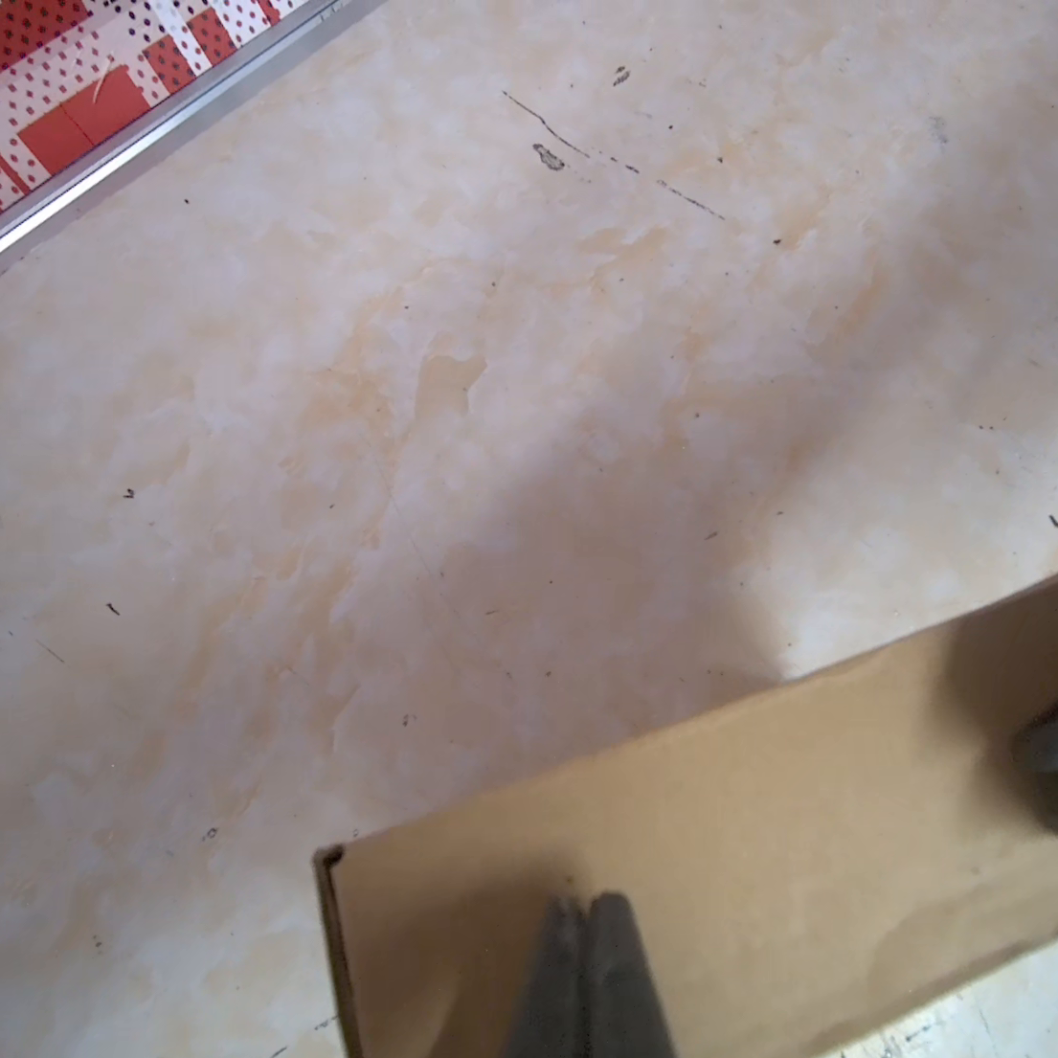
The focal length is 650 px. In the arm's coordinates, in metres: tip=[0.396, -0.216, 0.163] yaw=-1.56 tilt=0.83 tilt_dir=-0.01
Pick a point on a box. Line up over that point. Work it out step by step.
Box: pixel (831, 855)
Going straight down, the gripper lands at: (566, 877)
Offset right in the picture ≈ 0.040 m
Offset up in the picture ≈ 0.011 m
Picture right, in the arm's axes = (cos(yaw), sin(yaw)) = (cos(-1.56), sin(-1.56)) = (0.011, -1.000)
Picture up, in the arm's axes = (-sin(yaw), cos(yaw)) = (1.000, 0.011)
Move = offset right × picture right + offset up × picture up = 0.040 × (0.011, -1.000) + 0.011 × (1.000, 0.011) = (0.011, -0.040) m
Target = tip + move = (0.396, -0.216) + (0.011, -0.040) = (0.407, -0.256) m
Distance to move = √(0.011² + (-0.040)²) = 0.041 m
Lined up before moving (within 0.02 m)? 0.041 ≥ 0.02, so no
